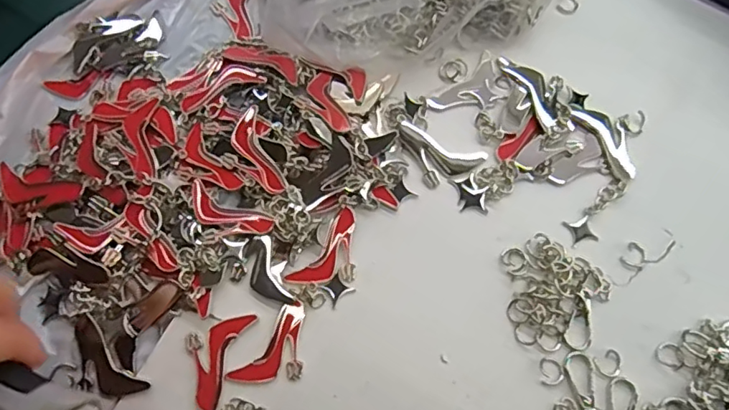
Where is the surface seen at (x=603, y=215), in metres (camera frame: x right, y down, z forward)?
(0.122, 0.005, 0.282)

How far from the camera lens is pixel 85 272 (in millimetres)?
266

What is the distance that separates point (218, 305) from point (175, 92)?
119 mm

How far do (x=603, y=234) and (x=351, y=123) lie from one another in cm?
14.0

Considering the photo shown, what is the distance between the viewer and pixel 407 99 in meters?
0.300

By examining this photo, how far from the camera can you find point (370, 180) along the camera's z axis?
0.921 feet

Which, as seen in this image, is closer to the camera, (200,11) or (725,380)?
(725,380)

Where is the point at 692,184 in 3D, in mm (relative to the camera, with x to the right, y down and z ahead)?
(174, -11, 293)

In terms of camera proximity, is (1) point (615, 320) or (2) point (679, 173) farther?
(2) point (679, 173)

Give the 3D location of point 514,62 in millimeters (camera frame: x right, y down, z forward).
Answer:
(83, -79, 307)

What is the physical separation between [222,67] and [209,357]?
15.4 cm

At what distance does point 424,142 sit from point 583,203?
88 millimetres

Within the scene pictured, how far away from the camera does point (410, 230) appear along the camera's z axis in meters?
0.280

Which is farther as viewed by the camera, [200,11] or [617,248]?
[200,11]

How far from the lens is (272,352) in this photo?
0.847ft

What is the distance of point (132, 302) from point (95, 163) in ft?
0.250

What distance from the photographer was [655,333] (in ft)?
0.864

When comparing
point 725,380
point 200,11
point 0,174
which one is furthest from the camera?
point 200,11

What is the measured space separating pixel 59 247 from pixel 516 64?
254mm

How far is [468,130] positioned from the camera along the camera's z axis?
0.967 feet

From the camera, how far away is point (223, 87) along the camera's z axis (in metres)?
0.299

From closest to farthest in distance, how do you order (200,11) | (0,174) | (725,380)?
(725,380) < (0,174) < (200,11)

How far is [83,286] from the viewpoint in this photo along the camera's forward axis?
10.44 inches
